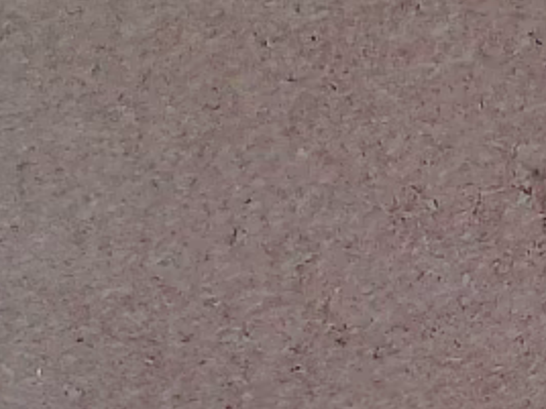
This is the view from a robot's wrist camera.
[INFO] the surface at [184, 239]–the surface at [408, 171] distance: 4.4 cm
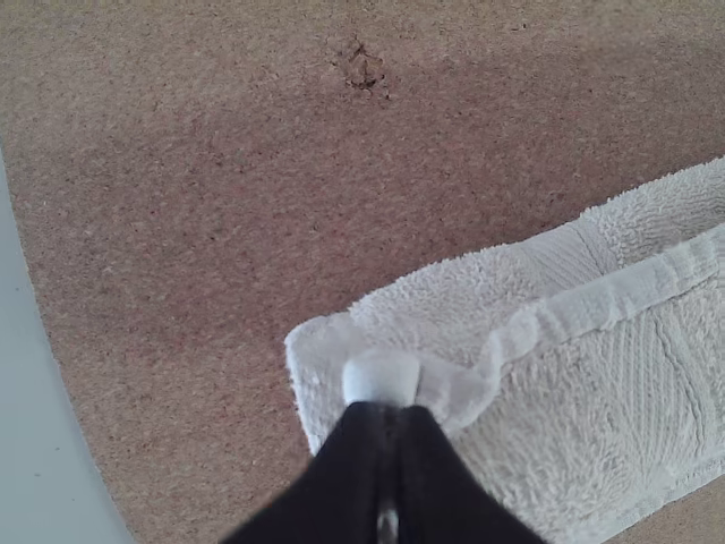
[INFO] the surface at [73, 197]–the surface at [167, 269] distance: 4.0 cm
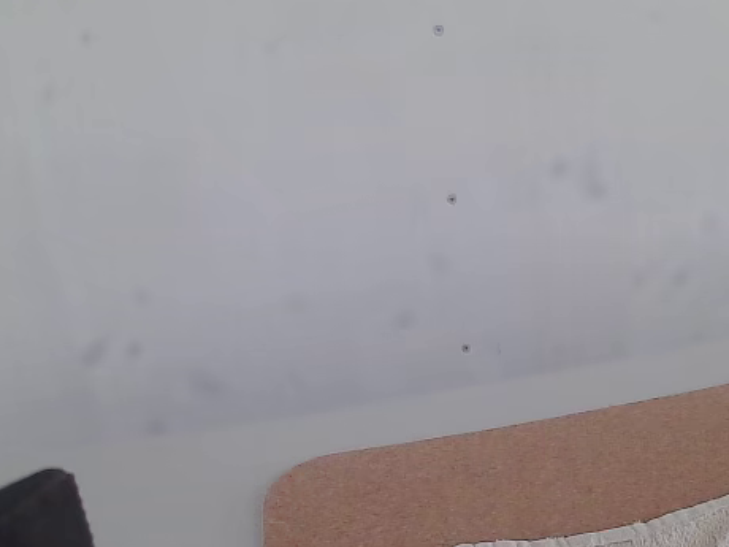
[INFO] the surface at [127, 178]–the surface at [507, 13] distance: 34.1 cm
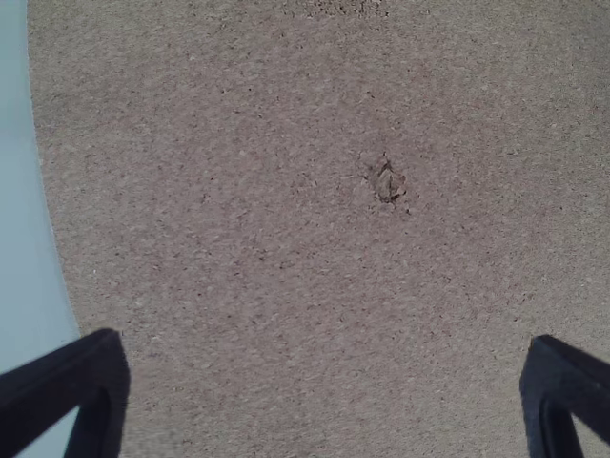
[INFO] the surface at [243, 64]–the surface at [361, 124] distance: 4.6 cm
